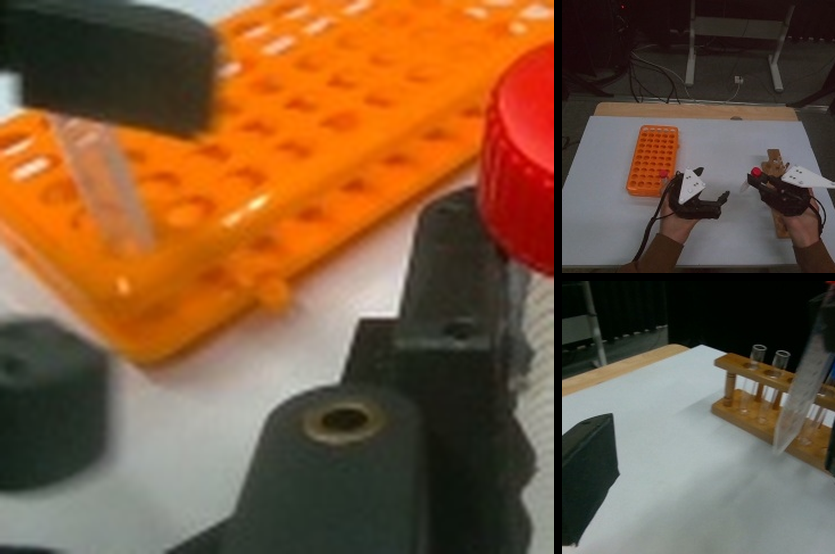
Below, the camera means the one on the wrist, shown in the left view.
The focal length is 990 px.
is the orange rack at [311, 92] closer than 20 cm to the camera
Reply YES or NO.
NO
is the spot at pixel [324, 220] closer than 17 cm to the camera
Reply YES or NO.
NO
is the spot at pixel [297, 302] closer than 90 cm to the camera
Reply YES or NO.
YES
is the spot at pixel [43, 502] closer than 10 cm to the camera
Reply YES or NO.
NO
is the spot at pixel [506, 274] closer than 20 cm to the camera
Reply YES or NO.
YES
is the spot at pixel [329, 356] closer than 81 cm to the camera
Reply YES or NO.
YES
